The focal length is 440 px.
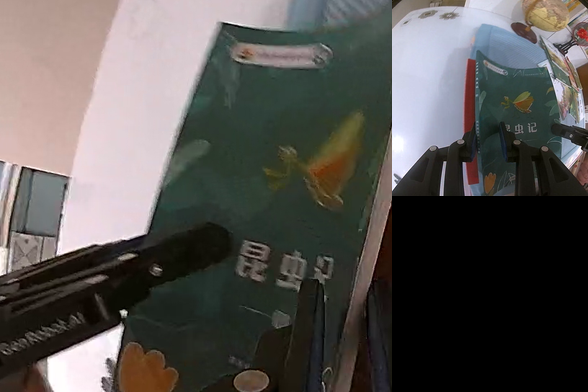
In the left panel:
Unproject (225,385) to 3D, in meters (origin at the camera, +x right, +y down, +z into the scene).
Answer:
(0.004, 0.037, 0.081)

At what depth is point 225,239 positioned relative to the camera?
0.198m

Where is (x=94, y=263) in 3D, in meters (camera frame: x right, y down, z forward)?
(-0.055, 0.035, 0.230)

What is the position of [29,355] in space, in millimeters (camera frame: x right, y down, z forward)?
(-59, 52, 136)

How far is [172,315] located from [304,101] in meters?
0.117

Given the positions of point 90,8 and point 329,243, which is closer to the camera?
point 329,243

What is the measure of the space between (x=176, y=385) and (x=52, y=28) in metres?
1.367

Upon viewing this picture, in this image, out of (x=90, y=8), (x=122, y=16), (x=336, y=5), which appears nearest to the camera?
(x=336, y=5)

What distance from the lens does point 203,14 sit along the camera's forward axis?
388mm

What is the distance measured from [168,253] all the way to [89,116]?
0.456 metres

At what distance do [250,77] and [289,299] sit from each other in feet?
0.367

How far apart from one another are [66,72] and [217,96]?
4.190ft

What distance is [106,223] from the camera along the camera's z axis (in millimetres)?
478

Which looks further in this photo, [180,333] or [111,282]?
[180,333]

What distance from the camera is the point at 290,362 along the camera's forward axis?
0.293ft

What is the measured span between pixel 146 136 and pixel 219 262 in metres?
0.252

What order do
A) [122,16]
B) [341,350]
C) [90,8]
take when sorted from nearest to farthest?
[341,350]
[122,16]
[90,8]

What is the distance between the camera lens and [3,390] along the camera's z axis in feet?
0.562

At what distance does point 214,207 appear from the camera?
212 mm

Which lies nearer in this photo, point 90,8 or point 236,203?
point 236,203

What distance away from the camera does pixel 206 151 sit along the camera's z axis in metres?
0.225

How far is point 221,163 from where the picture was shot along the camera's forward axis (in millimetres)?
217

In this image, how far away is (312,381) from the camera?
0.083 meters
